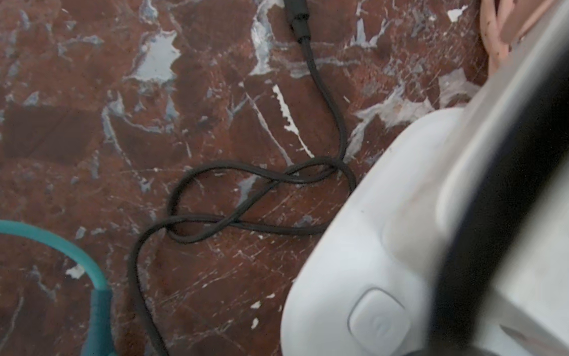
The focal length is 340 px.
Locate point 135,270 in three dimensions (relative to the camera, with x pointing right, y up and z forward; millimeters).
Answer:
(-52, -32, 130)

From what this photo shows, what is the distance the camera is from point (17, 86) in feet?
0.48

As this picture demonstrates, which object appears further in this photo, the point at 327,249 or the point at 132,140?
the point at 132,140

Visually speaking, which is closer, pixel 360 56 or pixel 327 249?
pixel 327 249

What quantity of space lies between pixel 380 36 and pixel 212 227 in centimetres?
9.6

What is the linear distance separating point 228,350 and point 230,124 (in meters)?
0.08

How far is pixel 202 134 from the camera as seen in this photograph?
13.7 centimetres

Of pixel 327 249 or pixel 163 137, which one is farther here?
pixel 163 137

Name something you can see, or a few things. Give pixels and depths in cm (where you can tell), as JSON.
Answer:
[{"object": "thin black cable", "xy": [316, 84]}, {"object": "white socket block", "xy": [344, 280], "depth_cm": 9.3}]

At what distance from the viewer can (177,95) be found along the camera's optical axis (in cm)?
14.1

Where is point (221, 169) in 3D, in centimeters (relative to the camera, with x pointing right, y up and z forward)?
(-2.2, 0.2, 13.5)

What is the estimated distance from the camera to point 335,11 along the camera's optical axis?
0.465 ft

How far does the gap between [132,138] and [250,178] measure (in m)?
0.05

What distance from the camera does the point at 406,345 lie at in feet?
0.29

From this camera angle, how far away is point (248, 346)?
12.3 cm

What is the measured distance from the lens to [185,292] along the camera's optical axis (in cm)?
12.8

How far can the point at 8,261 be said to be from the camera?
136 mm

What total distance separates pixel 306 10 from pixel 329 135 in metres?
0.04
